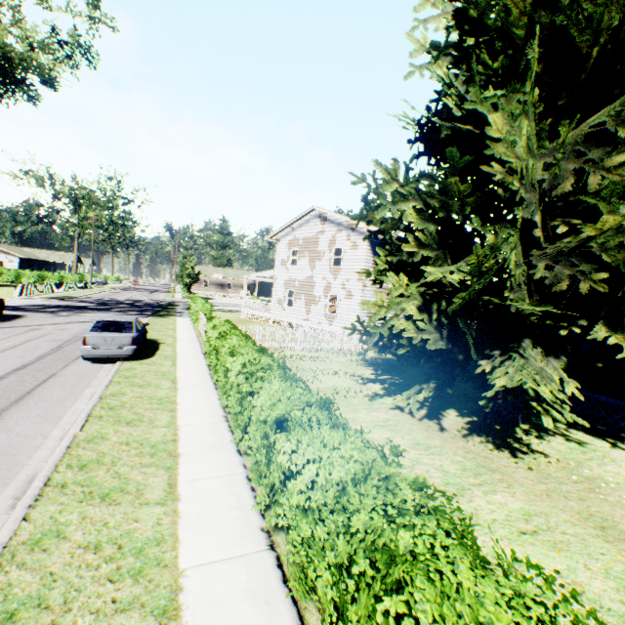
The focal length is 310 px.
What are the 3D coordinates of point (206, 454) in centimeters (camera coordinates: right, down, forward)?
(-211, 283, 622)

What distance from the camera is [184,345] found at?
1617 centimetres

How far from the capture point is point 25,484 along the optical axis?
5.03 metres

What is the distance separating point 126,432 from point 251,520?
3838 mm

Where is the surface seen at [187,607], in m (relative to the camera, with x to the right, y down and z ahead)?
(-1.31, 3.11, 3.29)

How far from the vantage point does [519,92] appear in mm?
6074

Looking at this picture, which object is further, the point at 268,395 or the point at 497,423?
the point at 497,423

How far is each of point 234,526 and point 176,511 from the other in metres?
0.93

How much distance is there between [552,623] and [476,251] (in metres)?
5.43

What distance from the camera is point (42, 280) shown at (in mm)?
50844

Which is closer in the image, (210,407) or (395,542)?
(395,542)

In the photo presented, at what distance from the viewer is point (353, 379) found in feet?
43.0

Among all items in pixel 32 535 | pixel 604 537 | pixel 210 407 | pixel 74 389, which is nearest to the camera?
pixel 32 535

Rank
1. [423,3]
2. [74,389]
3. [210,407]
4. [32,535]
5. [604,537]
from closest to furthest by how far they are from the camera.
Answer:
1. [32,535]
2. [604,537]
3. [210,407]
4. [74,389]
5. [423,3]

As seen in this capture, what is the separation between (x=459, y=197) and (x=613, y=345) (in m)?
5.94

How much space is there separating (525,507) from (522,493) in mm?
476

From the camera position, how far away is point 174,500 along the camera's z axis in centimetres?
484

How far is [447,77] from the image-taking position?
31.8ft

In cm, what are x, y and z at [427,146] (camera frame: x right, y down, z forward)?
(385, -556, 1049)

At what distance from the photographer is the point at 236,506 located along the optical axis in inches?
191

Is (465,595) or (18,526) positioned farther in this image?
(18,526)

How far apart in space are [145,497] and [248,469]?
172 centimetres

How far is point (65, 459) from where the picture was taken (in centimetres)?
560
